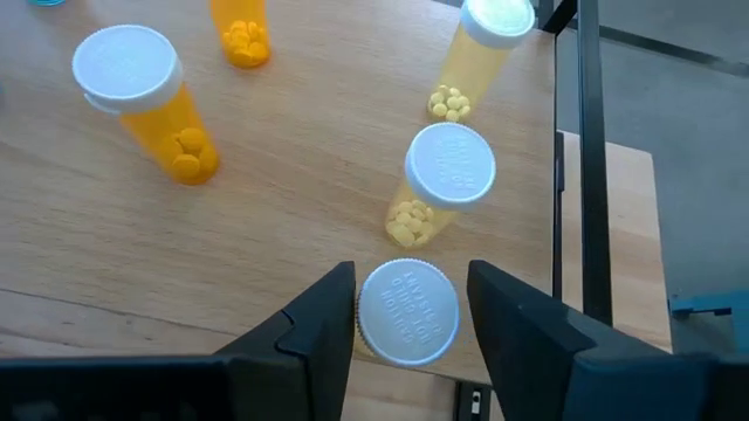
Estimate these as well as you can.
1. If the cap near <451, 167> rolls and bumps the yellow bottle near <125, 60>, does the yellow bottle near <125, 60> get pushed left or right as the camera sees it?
Left.
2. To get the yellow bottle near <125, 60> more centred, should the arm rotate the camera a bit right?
No.
